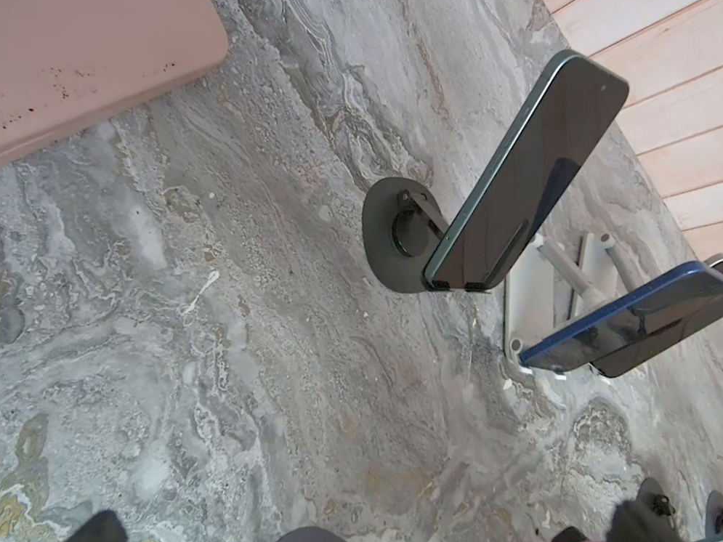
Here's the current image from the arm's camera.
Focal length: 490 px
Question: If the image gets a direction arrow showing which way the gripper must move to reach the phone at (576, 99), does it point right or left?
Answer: right

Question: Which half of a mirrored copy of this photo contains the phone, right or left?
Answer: left

